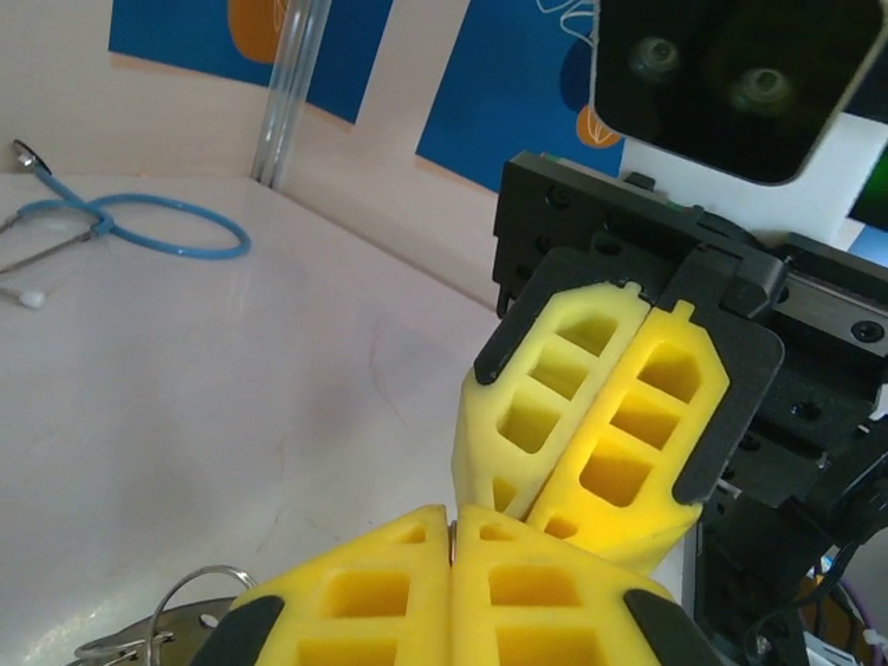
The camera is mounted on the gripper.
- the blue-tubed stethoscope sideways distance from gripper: left by 28.4 cm
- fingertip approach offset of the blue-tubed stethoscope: 27.0 cm
